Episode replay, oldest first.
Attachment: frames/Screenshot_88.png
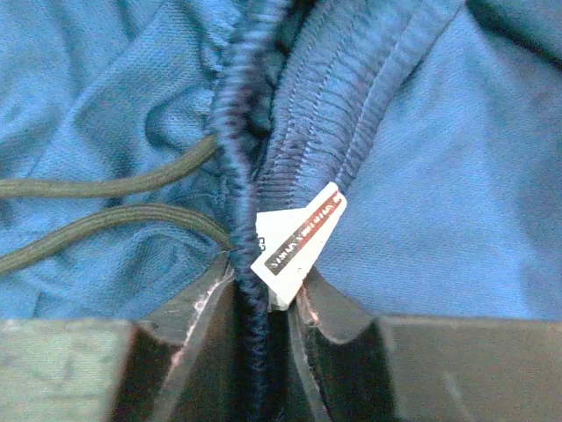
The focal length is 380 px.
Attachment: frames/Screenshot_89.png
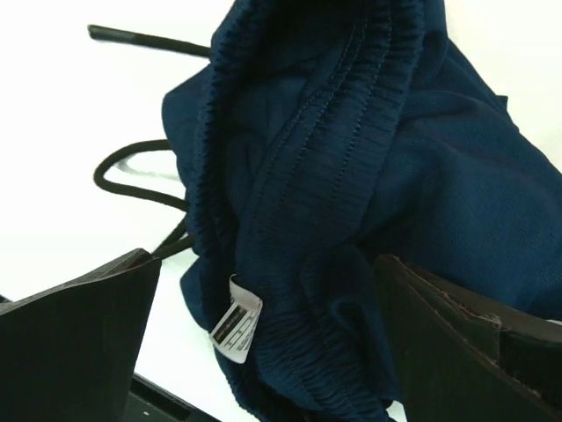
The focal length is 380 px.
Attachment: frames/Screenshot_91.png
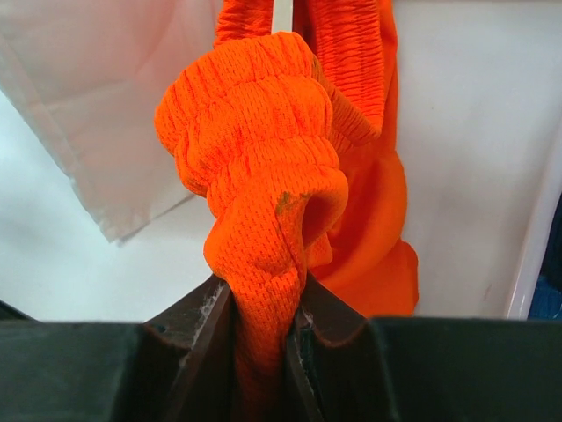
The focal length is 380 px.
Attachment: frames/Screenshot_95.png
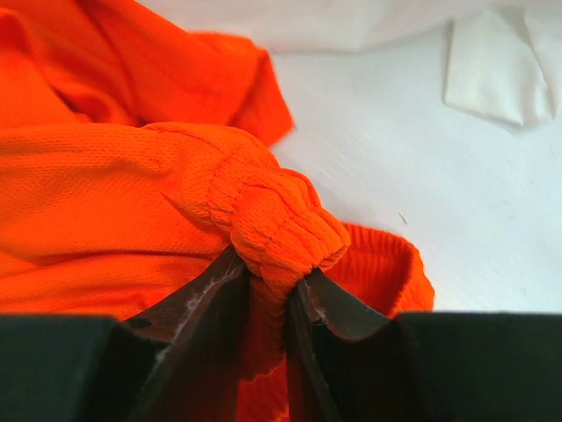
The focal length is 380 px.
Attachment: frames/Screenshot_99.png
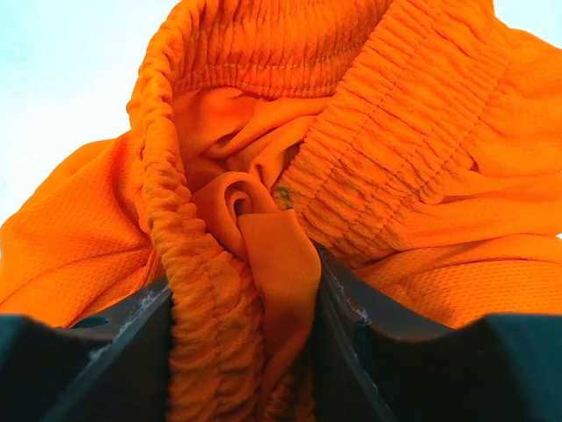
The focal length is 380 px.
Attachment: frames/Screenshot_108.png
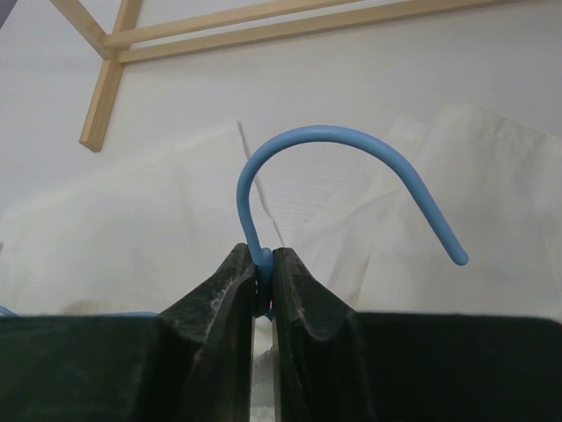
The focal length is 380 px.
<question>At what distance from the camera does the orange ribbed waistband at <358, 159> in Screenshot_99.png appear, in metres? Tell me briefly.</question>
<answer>Looks like 0.13 m.</answer>
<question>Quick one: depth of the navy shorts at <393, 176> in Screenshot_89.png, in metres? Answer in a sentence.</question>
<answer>It's 0.15 m away.</answer>
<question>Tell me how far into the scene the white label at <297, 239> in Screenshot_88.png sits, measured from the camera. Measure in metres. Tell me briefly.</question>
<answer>0.11 m from the camera.</answer>
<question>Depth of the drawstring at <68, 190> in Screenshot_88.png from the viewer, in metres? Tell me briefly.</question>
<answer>About 0.14 m.</answer>
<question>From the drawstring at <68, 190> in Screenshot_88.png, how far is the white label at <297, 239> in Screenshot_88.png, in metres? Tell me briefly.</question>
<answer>Around 0.09 m, point to point.</answer>
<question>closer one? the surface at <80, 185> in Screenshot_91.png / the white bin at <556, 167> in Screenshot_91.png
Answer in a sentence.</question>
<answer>I'd say the white bin at <556, 167> in Screenshot_91.png.</answer>
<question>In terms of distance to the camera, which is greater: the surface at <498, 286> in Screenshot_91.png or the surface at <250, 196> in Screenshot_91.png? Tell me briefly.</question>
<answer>The surface at <498, 286> in Screenshot_91.png, by depth.</answer>
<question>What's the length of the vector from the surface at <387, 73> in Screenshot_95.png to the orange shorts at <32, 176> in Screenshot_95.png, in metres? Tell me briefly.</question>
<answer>Roughly 0.22 m.</answer>
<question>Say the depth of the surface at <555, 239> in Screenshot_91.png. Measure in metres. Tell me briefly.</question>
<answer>Depth: 0.28 m.</answer>
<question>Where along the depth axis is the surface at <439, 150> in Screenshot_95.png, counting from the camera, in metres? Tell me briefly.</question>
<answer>Depth: 0.26 m.</answer>
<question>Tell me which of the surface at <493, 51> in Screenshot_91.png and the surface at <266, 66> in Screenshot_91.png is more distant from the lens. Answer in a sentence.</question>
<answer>It's the surface at <493, 51> in Screenshot_91.png.</answer>
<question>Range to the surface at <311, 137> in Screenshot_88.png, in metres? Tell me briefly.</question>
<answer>Roughly 0.13 m.</answer>
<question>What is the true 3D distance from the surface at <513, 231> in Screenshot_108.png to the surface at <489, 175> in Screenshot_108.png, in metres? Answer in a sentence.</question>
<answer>They're about 0.05 m apart.</answer>
